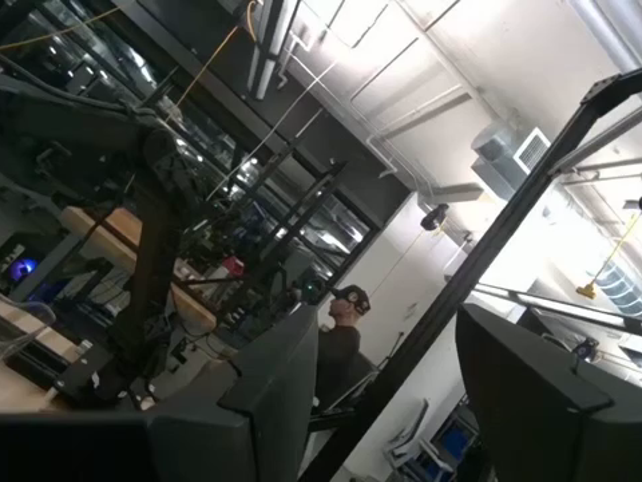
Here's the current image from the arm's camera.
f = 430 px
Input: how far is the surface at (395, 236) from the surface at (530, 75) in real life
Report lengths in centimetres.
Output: 267.2cm
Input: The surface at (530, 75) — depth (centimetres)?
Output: 275.0cm
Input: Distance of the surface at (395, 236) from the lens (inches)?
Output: 203.5in
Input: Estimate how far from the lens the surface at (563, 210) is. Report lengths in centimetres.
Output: 328.5cm
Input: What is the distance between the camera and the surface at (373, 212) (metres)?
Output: 5.183m
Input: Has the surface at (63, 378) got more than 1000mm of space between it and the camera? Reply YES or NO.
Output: NO
